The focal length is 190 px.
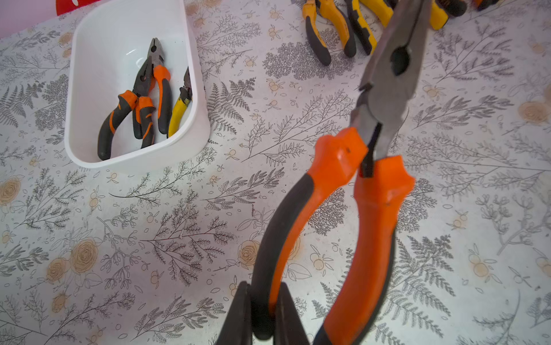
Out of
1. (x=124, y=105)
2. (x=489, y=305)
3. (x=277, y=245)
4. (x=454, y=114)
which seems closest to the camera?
(x=277, y=245)

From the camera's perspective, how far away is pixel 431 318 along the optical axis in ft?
0.58

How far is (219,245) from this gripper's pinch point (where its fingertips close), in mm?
139

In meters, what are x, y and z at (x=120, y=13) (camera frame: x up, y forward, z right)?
(0.219, 0.271, -0.209)

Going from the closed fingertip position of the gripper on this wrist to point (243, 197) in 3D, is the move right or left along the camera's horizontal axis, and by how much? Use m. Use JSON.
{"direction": "left", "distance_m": 0.030}

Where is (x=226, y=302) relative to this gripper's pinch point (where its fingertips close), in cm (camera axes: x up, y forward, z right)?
(-7.2, 11.0, -4.5)

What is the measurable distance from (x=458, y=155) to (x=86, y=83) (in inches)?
18.31

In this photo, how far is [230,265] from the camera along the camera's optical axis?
214 mm

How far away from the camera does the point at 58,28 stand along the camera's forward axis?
0.36 meters

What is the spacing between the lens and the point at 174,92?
0.942 feet

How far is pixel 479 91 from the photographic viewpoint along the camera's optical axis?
0.733ft

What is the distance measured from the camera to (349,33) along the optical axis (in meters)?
0.25

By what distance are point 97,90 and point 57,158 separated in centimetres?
11.5

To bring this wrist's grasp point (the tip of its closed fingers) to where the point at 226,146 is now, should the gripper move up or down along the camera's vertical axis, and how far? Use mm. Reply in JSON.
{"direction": "up", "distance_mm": 90}

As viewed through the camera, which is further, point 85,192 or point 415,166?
point 85,192

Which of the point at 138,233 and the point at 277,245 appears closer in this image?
the point at 277,245

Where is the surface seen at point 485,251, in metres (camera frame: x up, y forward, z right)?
(-0.065, 0.185, 0.209)

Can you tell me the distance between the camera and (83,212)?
256 mm

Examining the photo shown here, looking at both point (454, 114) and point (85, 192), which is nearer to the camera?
point (454, 114)

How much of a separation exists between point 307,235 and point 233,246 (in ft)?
0.27

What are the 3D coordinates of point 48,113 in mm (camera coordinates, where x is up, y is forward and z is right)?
(101, 313, -358)

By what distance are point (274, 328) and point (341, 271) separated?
0.481 feet

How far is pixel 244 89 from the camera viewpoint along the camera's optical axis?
269 millimetres

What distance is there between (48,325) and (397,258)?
399 mm

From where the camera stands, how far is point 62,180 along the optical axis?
0.900 feet

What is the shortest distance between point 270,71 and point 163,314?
308 millimetres

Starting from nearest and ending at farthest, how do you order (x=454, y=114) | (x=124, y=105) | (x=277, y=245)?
(x=277, y=245) → (x=454, y=114) → (x=124, y=105)
